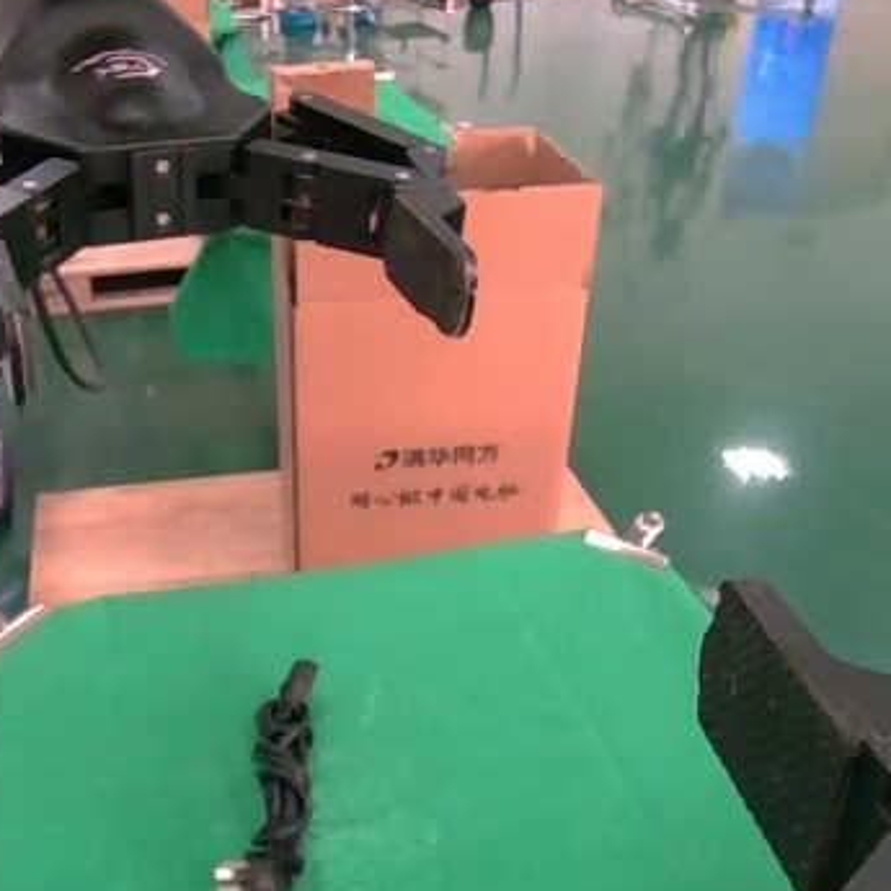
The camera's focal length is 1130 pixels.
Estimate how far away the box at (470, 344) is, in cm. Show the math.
True span ~ 42.6 cm
Endpoints: (282, 353), (581, 339)
Apparent span = sqrt((581 - 282)**2 + (353 - 339)**2) = 299 px
Depth = focal length * true span / apparent span = 1130 * 42.6 / 299 = 161.0 cm
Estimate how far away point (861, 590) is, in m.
1.98
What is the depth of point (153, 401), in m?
2.85
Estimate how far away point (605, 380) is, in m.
2.62
